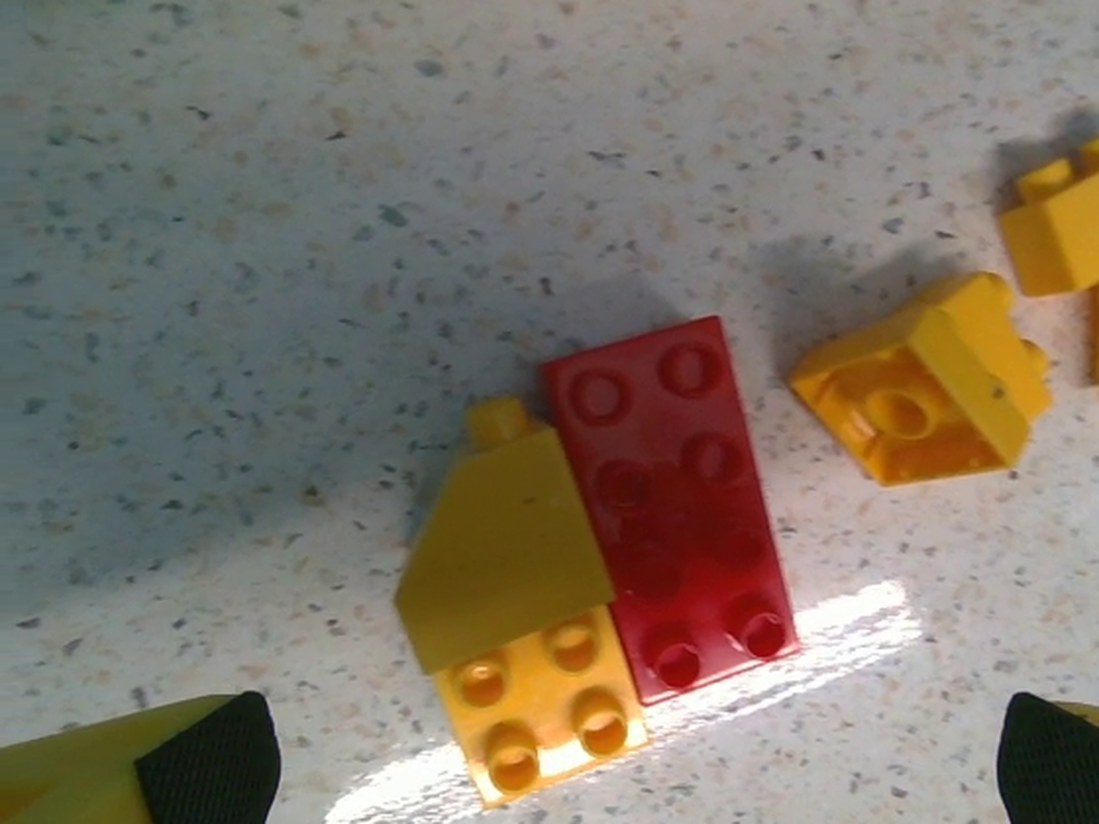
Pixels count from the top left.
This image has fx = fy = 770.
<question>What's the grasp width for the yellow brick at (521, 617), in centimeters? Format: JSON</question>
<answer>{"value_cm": 2.9}</answer>
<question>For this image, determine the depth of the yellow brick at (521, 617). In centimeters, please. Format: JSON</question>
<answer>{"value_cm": 11.6}</answer>
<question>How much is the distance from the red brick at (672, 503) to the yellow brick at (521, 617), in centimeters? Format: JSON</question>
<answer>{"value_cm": 3.3}</answer>
